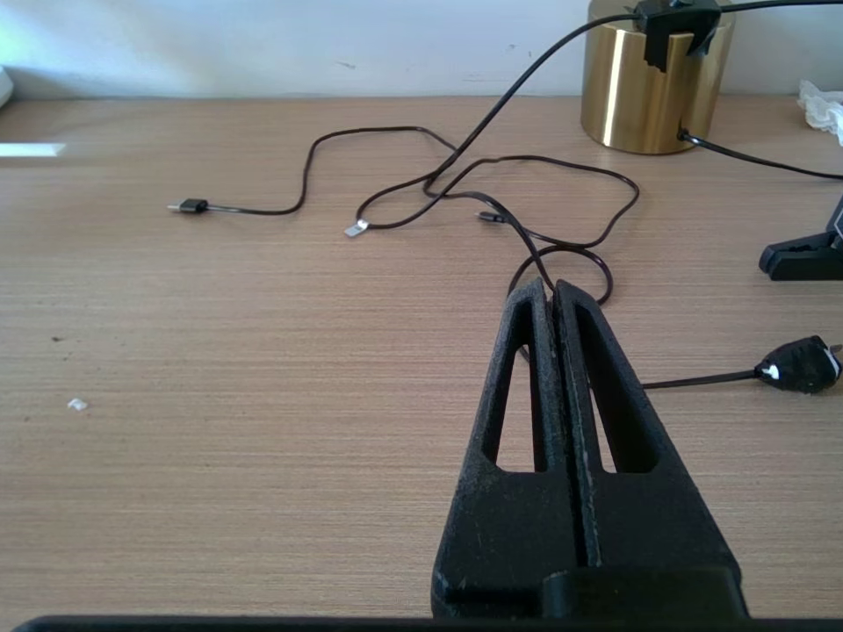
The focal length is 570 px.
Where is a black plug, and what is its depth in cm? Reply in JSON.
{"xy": [802, 367], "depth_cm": 33.0}
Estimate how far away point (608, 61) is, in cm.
46.4
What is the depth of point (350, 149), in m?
0.518
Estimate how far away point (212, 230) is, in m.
0.439
